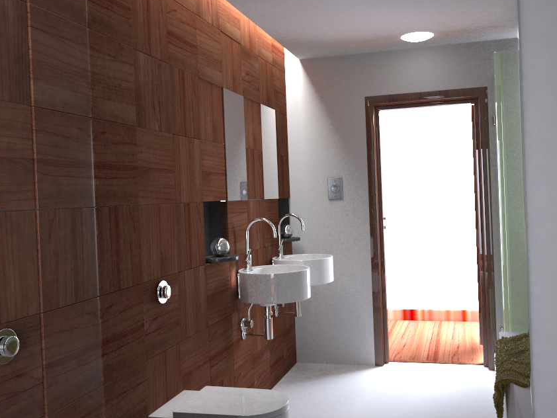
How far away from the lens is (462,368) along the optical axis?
175cm

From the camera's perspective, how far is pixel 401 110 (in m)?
1.78

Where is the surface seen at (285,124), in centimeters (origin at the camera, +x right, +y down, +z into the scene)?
(2, -27, 189)

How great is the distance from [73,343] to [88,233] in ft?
1.22

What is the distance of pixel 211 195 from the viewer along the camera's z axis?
6.49 ft

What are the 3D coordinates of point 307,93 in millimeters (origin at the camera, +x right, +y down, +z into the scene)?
(94, -369, 1869)

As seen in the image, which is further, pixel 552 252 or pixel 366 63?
pixel 366 63

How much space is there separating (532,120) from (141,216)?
1.31 meters

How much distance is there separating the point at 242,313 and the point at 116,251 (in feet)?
1.67

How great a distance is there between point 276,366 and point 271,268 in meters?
0.32

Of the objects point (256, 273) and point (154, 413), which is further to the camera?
point (154, 413)

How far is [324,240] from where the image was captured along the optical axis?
6.13 feet

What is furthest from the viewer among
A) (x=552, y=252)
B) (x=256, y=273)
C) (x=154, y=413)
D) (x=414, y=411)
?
(x=154, y=413)

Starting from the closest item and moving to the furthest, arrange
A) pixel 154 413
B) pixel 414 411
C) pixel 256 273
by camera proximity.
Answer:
1. pixel 414 411
2. pixel 256 273
3. pixel 154 413

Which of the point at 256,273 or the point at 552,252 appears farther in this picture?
the point at 256,273

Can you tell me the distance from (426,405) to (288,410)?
1.46 feet

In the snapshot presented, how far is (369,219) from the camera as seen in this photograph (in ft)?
5.98

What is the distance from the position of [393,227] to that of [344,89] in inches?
18.0

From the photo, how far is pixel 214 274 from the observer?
6.51 ft

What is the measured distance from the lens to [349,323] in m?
1.85

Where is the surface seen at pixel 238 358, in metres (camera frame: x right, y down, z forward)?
(-0.13, 0.50, 1.97)

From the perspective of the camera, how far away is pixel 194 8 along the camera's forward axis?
6.48 ft

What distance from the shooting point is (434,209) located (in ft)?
5.78
